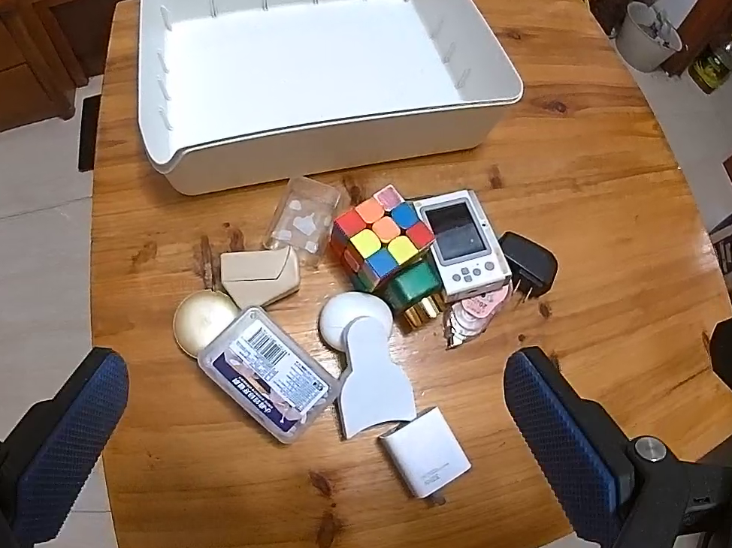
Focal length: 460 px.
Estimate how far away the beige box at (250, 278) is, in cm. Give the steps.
Real size ≈ 6.0 cm
Opposite edges: (219, 282), (300, 274)
Apparent size = √((300 - 219)² + (282 - 274)²) = 81 px
Depth = focal length × real size / apparent size = 460 × 6.0 / 81 = 34.1 cm
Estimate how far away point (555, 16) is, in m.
0.515
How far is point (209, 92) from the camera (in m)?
0.427
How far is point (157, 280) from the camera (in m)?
0.353
